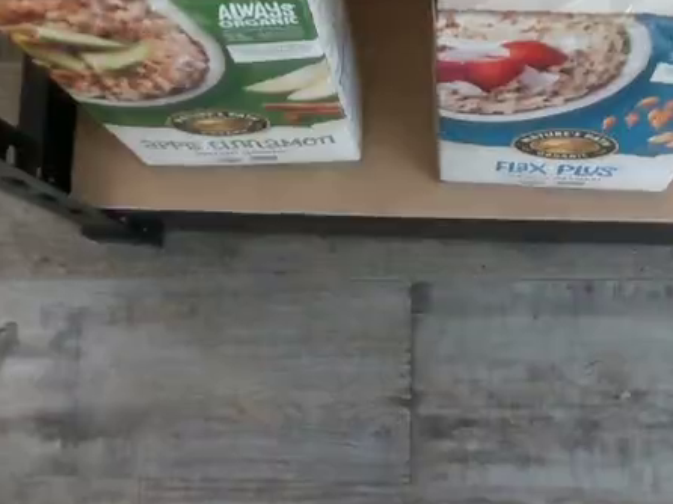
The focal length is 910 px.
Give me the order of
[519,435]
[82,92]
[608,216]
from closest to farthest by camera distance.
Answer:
[82,92] → [608,216] → [519,435]

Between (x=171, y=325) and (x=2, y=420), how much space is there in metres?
0.13

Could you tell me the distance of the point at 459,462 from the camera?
573 millimetres

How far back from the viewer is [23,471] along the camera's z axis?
61.4 cm

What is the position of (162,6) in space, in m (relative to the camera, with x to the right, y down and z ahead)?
(-0.064, -0.089, 0.347)

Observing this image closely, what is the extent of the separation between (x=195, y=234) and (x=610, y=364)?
0.944 feet

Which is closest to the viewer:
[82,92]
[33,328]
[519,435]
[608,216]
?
[82,92]

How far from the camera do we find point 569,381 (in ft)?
1.87

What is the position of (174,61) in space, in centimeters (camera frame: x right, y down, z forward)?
(-6.7, -7.8, 38.8)

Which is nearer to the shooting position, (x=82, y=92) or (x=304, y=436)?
(x=82, y=92)

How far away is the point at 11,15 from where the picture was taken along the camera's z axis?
1.178ft

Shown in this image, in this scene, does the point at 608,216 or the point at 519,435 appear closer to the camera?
the point at 608,216

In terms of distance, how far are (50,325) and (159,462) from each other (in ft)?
0.39

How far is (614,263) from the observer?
58.0cm

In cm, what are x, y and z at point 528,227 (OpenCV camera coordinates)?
(11.6, -1.5, 54.3)

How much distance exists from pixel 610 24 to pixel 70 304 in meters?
0.42

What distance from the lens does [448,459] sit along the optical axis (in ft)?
1.88

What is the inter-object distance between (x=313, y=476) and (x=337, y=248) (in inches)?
5.93

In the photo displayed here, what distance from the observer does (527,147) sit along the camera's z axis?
441 mm

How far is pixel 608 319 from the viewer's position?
57.5cm

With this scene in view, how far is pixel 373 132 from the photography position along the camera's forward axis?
1.755ft

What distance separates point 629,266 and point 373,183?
0.594 feet

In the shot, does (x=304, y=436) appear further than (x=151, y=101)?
Yes
